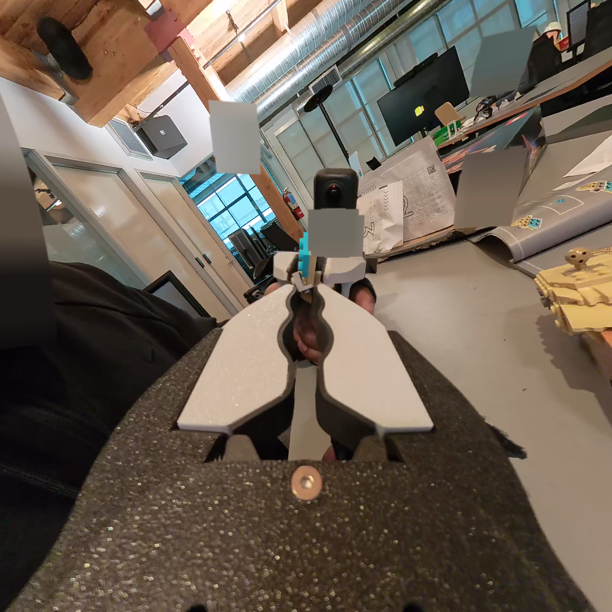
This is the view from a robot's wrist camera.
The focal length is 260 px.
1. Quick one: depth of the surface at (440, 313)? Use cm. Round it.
27 cm from the camera.
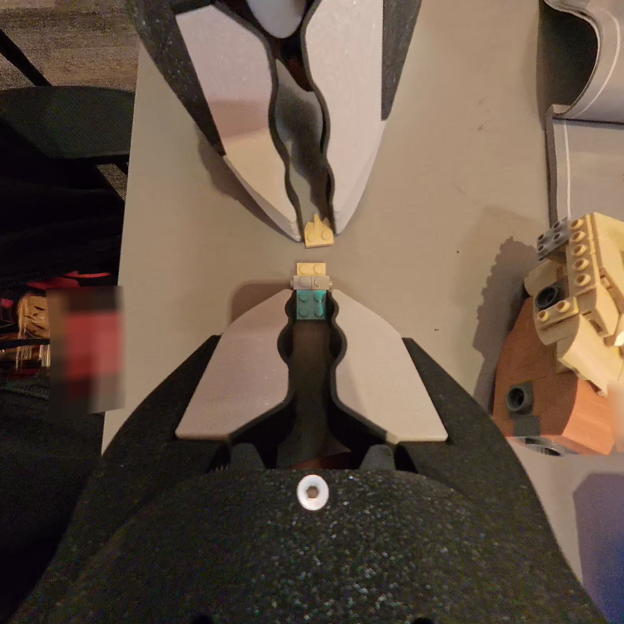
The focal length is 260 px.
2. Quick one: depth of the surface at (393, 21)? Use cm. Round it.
9 cm from the camera.
